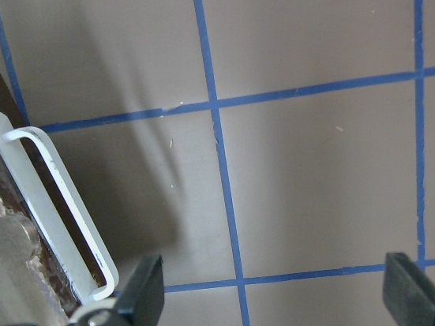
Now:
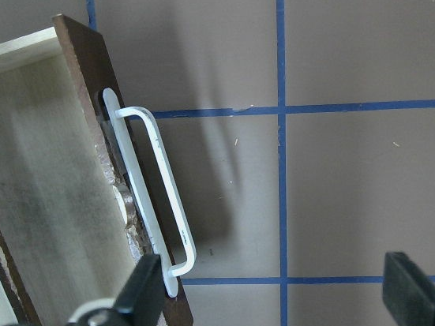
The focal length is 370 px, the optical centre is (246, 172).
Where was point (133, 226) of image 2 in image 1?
[35, 256]
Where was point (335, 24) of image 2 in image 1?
[258, 5]
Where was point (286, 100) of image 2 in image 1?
[217, 93]
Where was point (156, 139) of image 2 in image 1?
[51, 160]
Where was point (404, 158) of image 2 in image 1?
[351, 143]
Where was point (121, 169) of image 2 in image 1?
[18, 197]
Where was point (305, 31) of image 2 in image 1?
[227, 17]
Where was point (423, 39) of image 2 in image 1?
[357, 11]
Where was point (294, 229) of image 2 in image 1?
[245, 228]
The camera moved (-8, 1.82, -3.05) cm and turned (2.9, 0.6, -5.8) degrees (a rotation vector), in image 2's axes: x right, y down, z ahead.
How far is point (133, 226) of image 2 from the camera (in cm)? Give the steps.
Same point in image 1: (35, 256)
Lens distortion: small
With the camera's turn undone = (35, 256) rotated by (-2.9, -0.6, 5.8) degrees = (19, 254)
Shift in x = 19 - 133 = -114 px
Pixels from centre = 19 - 246 = -227 px
Depth = (focal length · move right - pixels from centre · move ahead) / shift = (370 · (-8) - (-227) · (-3.05)) / (-114) = (-2960 - 692.35) / (-114) = -3652.35 / (-114) = 32.0 cm
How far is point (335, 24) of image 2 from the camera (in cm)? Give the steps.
Same point in image 1: (258, 5)
Lens distortion: small
With the camera's turn undone = (258, 5) rotated by (-2.9, -0.6, 5.8) degrees = (269, 29)
Shift in x = 269 - 335 = -66 px
Pixels from centre = 269 - 246 = 23 px
Depth = (focal length · move right - pixels from centre · move ahead) / shift = (370 · (-8) - 23 · (-3.05)) / (-66) = (-2960 - (-70.15)) / (-66) = -2889.85 / (-66) = 43.8 cm
